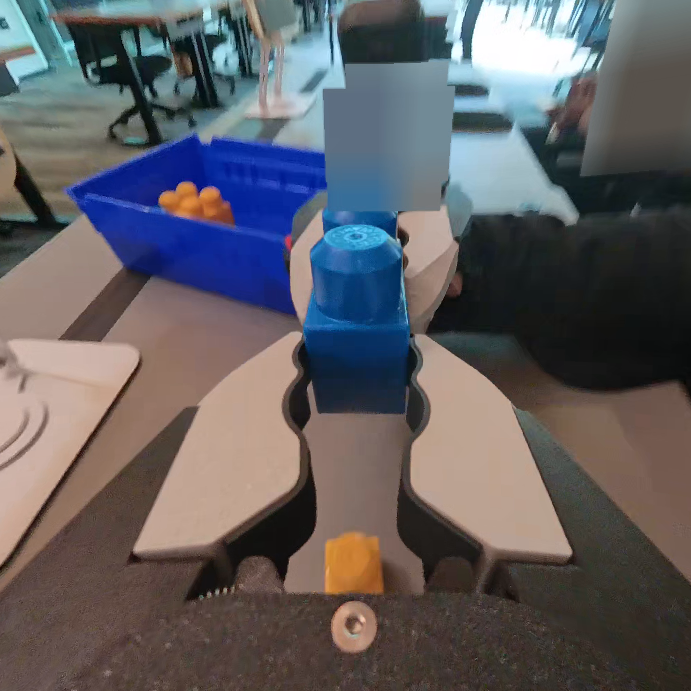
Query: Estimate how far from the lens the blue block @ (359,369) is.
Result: Roughly 11.9 cm.
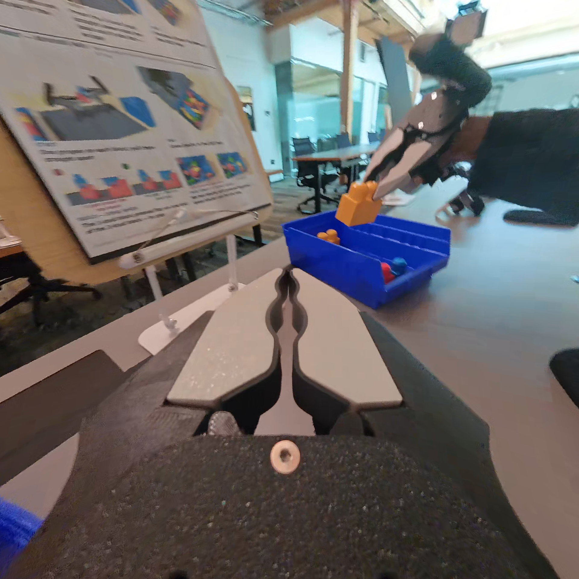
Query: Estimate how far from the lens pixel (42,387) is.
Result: Roughly 33.9 cm.
